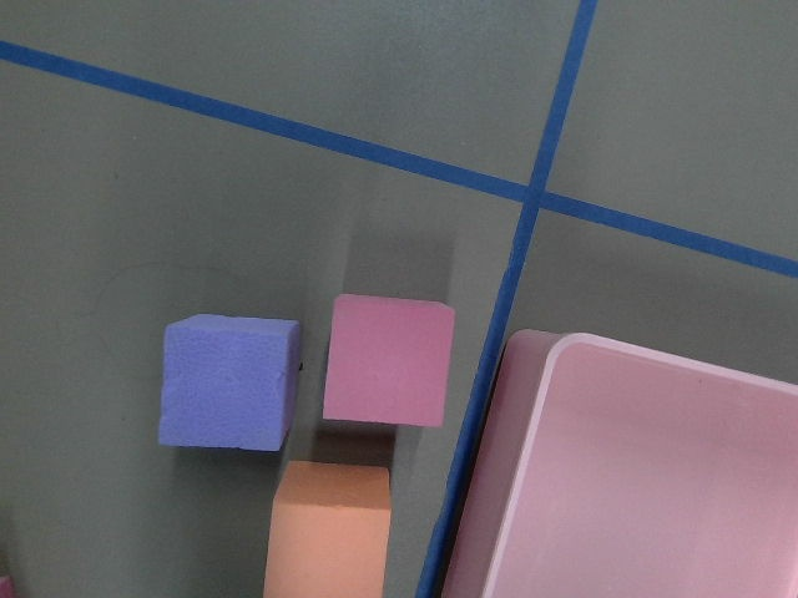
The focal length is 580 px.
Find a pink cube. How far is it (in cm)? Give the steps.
Position in the image: (389, 343)
Opposite edges: (329, 355), (448, 366)
Size in pixels = sqrt((448 - 329)**2 + (366 - 355)**2) = 120 px
Real size ~ 5.9 cm
Distance = focal length * real size / size in pixels = 580 * 5.9 / 120 = 28.5 cm
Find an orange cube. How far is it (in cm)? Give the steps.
Position in the image: (331, 511)
Opposite edges: (271, 528), (387, 537)
Size in pixels = sqrt((387 - 271)**2 + (537 - 528)**2) = 116 px
Real size ~ 5.7 cm
Distance = focal length * real size / size in pixels = 580 * 5.7 / 116 = 28.5 cm
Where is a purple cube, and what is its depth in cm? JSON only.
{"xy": [231, 368], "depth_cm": 27.8}
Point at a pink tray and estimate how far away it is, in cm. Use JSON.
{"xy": [636, 474], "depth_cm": 35.0}
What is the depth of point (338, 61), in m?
0.330
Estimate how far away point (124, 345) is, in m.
0.333
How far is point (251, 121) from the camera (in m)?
0.328
